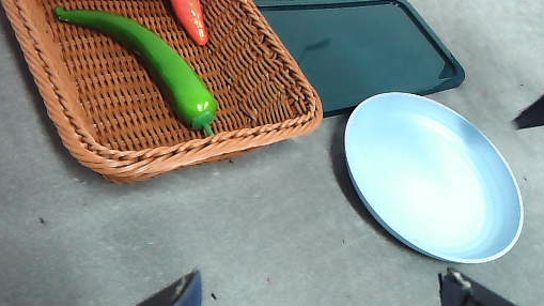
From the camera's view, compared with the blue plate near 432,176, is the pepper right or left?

left

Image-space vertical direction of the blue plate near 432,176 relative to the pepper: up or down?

down

